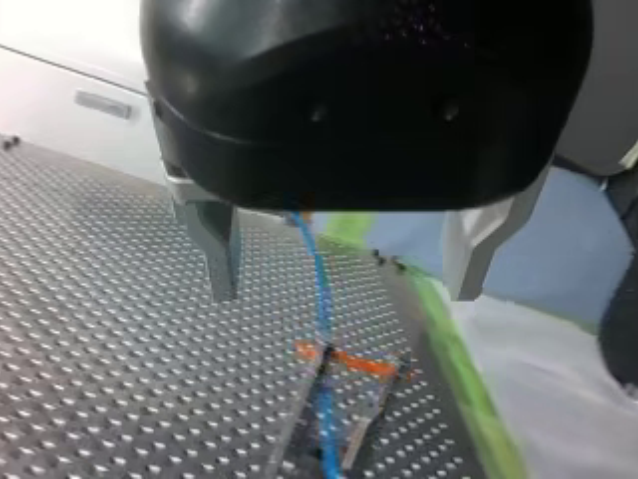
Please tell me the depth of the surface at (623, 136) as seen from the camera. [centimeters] 124.1 cm
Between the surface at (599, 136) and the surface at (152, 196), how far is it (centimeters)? 92.1 cm
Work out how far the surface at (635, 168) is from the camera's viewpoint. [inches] 49.5 in
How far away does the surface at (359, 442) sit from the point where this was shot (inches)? 8.1 in
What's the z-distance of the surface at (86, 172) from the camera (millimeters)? 760 mm
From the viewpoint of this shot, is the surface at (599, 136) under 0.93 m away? no
